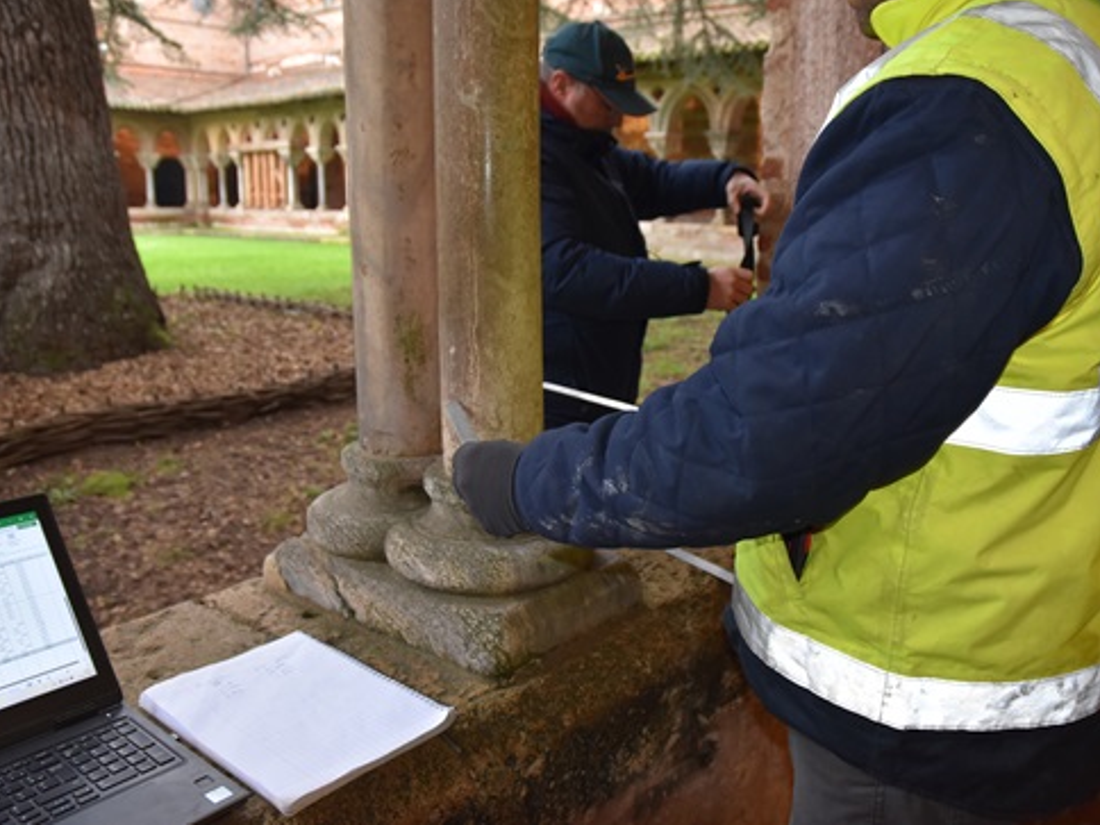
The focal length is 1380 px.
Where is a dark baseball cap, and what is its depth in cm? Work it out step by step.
Pixel: (598, 64)
Opposite edges: (557, 30), (655, 110)
Size in the image = √((655 − 557)² + (110 − 30)²) = 127 px
Physical size ≈ 21.1 cm
Distance = focal length × physical size / size in the image = 1380 × 21.1 / 127 = 229.3 cm
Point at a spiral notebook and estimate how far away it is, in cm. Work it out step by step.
Pixel: (294, 717)
Opposite edges: (139, 703), (446, 726)
Size in the image = √((446 − 139)² + (726 − 703)²) = 308 px
Physical size ≈ 34.8 cm
Distance = focal length × physical size / size in the image = 1380 × 34.8 / 308 = 155.9 cm
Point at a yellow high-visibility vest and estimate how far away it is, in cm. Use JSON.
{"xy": [1046, 435], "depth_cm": 124.6}
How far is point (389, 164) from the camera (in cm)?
183.1
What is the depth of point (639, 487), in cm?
123.6
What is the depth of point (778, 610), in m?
1.39
